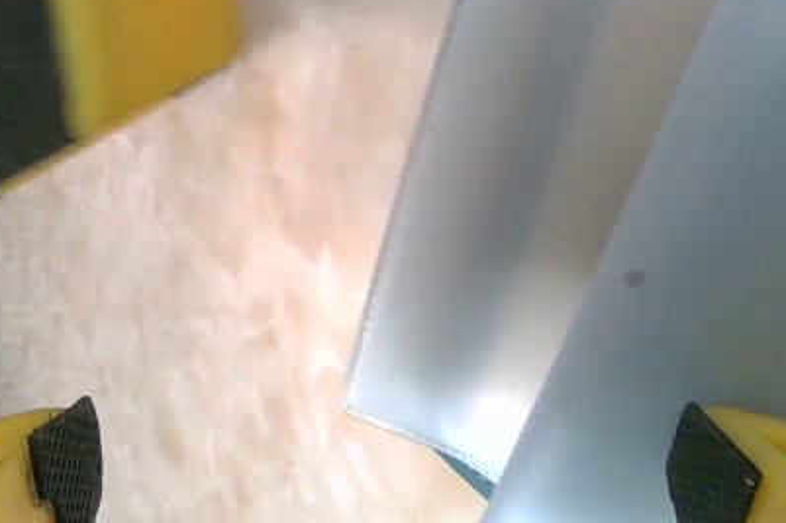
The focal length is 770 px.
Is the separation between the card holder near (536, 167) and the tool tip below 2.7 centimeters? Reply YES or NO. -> NO
